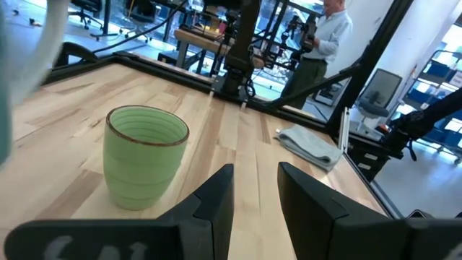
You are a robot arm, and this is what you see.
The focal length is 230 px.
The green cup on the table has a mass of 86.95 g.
Can you estimate how wide the small light-green cup near 144,156 actually is? (Unit: inches) Tell me briefly. -> About 3.1 in.
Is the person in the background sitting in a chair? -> No, the person in the background is standing.
What is the longest dimension of the small light-green cup near 144,156? (Unit: inches) Tell me briefly. -> around 4.8 in
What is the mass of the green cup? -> The green cup has a mass of 86.95 g.
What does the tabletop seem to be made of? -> Light-colored wood
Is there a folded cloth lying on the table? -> Yes, a folded cloth.
Can you tell me whether the person near 322,43 or the grey folded cloth near 310,144 is closer to the camera? Answer in a sentence. -> The closer one is the grey folded cloth.
